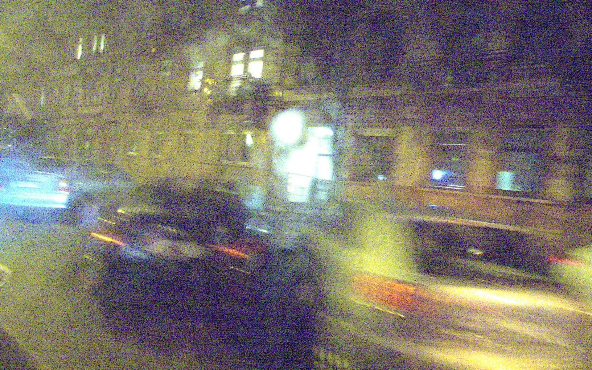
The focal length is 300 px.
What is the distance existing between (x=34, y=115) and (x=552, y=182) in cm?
3376

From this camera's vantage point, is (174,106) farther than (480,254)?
Yes

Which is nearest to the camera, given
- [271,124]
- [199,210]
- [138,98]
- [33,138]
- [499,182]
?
[199,210]

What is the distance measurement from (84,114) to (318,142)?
18609 mm

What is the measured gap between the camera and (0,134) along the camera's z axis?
2430cm

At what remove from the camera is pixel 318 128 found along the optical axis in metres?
13.7

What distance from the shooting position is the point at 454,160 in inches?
582

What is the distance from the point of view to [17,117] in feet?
79.0

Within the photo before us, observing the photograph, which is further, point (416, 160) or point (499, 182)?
point (416, 160)

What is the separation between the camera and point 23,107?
24230 millimetres

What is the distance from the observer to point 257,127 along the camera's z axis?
14186mm

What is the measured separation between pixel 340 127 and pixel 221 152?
9068 millimetres

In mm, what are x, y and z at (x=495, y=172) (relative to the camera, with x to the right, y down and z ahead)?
(6083, -608, 9336)

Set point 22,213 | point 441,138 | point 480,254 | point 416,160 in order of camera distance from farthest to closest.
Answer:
point 441,138, point 416,160, point 22,213, point 480,254

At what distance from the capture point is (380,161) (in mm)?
14548

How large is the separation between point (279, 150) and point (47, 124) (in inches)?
1013

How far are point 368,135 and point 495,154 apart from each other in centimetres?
429

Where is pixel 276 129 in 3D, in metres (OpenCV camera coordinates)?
(-0.95, -2.80, 13.85)

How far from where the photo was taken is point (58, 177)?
659cm

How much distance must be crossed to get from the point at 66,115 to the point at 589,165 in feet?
105

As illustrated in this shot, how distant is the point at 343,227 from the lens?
9.95ft

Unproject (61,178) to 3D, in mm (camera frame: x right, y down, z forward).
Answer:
(-5116, -310, 6595)

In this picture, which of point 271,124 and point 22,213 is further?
point 271,124
